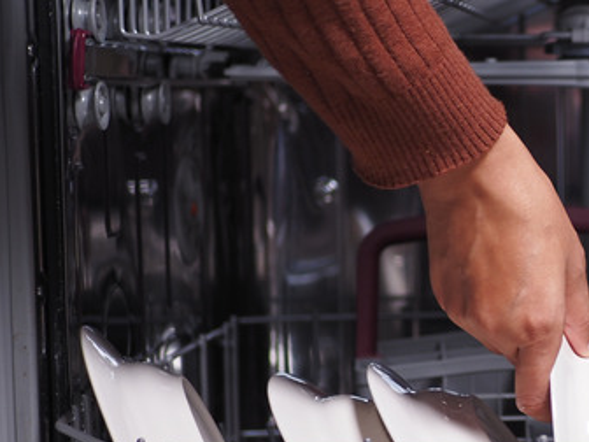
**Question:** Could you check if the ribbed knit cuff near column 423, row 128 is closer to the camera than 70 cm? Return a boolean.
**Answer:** false

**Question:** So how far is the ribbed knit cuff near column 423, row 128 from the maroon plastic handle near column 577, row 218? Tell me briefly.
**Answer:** About 40.4 cm apart.

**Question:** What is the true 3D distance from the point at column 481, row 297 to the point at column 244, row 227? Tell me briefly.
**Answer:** Best guess: 50.2 cm.

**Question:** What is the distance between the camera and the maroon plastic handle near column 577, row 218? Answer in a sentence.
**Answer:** It's 147.8 cm away.

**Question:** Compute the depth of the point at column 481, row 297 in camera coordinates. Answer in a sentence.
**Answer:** It's 112.6 cm away.

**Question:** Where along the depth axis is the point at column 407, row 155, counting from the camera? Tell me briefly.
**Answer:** Roughly 108.9 cm.

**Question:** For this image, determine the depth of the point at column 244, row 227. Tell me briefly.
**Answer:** Roughly 158.2 cm.

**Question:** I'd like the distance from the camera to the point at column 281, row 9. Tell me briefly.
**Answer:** Depth: 103.7 cm.

